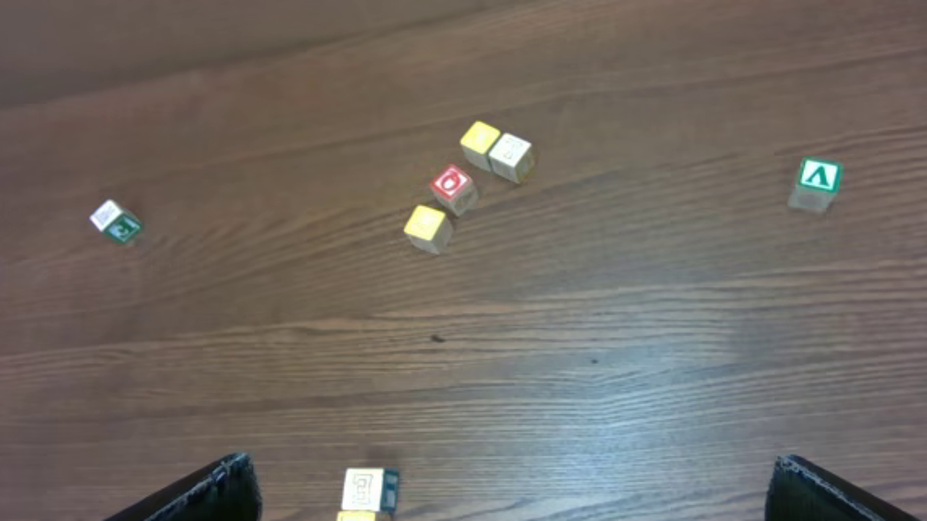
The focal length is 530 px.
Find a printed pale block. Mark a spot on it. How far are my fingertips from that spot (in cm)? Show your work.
Where the fingertips would meet: pixel (509, 483), depth ~ 9.5 cm
Printed pale block: pixel (512, 159), depth ~ 48.3 cm
Forward = object depth - fingertip depth = 48.3 - 9.5 = 38.8 cm
Right of the fingertips ~ 0.2 cm
Down from the fingertips ~ -15.4 cm
Straight-line distance = sqrt(forward**2 + right**2 + down**2) = sqrt(38.8**2 + 0.2**2 + (-15.4)**2) = 41.7 cm
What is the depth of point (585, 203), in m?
0.482
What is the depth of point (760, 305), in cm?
41.3
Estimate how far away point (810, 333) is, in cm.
39.7
